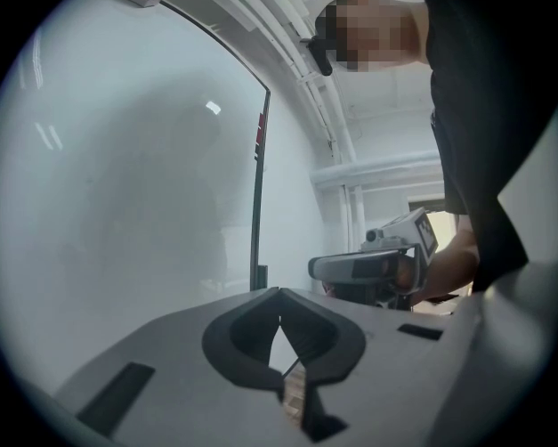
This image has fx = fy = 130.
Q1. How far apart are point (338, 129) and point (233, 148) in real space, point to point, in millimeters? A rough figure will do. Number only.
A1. 2043

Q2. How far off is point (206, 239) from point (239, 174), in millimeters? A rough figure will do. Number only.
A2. 137

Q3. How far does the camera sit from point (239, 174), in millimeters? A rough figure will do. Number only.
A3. 247

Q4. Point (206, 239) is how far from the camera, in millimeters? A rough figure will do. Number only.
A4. 184

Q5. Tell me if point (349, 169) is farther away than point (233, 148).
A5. Yes

